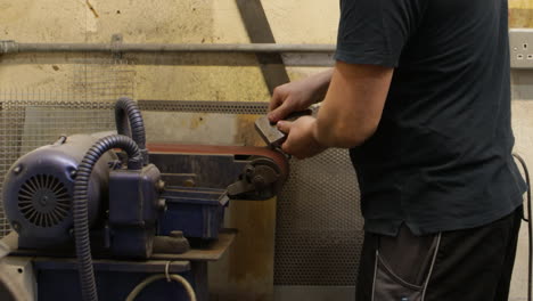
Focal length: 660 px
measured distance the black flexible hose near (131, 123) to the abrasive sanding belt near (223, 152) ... 251 mm
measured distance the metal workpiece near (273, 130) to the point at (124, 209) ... 332 mm
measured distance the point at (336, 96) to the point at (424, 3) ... 194 mm
